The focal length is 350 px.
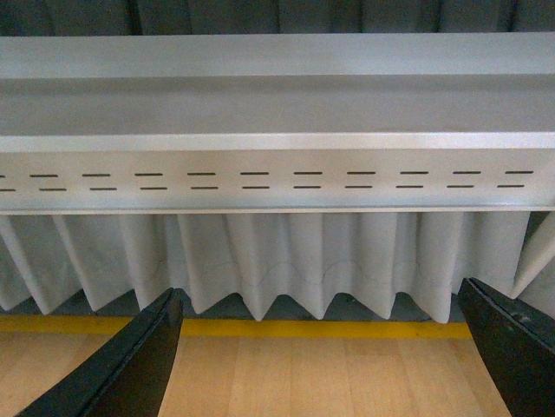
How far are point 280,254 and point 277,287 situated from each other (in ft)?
0.359

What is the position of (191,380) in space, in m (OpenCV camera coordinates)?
(-0.177, 0.341, 0.701)

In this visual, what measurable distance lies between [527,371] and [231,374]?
2.350ft

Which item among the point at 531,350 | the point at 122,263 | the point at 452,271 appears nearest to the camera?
the point at 531,350

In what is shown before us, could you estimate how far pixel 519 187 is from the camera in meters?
0.659

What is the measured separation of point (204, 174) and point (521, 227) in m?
0.630

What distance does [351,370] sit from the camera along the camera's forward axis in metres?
0.714

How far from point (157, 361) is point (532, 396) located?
0.085m

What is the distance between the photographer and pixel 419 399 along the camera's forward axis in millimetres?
656

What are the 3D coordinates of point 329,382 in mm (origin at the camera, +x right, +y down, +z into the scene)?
(102, 338, 685)

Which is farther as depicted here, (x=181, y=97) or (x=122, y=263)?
(x=122, y=263)

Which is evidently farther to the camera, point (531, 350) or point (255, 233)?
point (255, 233)

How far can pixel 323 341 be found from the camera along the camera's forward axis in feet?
2.525

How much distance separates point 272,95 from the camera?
501mm

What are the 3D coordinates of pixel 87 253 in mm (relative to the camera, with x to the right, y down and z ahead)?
(-380, 81, 683)

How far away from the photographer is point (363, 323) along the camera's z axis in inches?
30.81

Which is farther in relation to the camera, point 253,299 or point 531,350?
point 253,299

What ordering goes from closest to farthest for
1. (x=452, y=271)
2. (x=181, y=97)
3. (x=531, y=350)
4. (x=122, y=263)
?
(x=531, y=350) → (x=181, y=97) → (x=452, y=271) → (x=122, y=263)

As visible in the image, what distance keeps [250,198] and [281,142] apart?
0.732 feet

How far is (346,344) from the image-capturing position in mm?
765

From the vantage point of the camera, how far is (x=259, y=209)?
0.696 meters

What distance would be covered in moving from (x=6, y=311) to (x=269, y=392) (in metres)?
0.674

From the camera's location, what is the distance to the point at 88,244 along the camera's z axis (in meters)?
0.684
